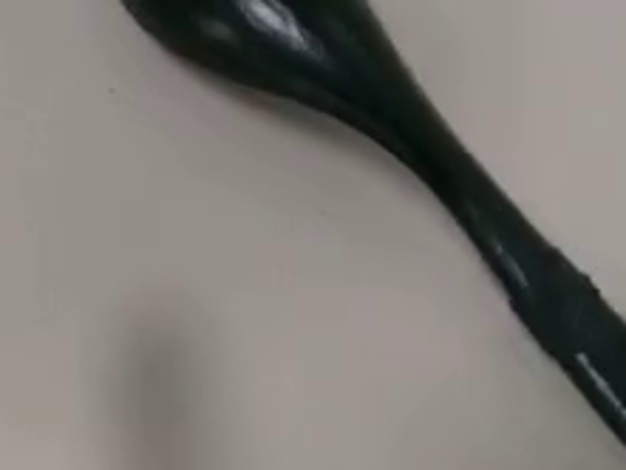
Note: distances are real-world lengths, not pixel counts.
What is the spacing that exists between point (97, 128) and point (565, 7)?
10.9cm

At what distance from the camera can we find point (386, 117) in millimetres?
188

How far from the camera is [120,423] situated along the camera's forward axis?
0.18m

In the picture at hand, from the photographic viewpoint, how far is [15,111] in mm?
186

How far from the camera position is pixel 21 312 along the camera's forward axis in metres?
0.18

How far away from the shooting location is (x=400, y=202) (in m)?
0.20

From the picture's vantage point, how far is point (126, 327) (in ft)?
0.60

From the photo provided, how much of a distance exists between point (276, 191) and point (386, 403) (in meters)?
0.05

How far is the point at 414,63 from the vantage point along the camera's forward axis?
20.4 centimetres

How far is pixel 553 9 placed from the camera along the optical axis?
0.21 m

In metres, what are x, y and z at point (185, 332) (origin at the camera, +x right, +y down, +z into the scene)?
(-0.026, 0.020, 0.185)

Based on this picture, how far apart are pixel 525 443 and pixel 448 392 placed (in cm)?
1.9

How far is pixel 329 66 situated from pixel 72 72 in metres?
0.05

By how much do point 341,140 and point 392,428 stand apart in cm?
6.1

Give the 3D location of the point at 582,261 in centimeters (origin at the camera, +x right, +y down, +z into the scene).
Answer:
(5.8, 0.6, 20.3)

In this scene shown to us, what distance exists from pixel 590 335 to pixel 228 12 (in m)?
0.10

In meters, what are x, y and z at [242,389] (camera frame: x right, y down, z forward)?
(-0.015, 0.031, 0.185)

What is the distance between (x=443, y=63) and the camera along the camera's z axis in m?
0.21
